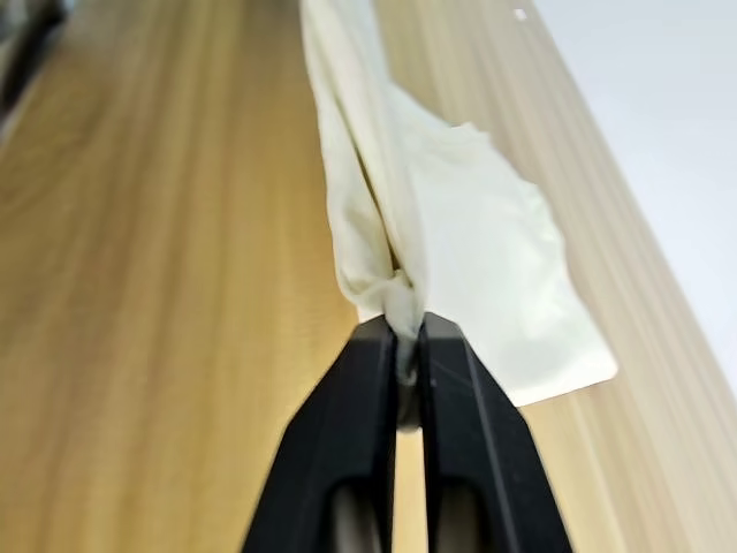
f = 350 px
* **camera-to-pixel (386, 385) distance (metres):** 0.07
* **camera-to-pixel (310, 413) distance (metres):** 0.06
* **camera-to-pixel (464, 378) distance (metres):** 0.07
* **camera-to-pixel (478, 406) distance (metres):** 0.06
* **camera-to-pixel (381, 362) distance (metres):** 0.07
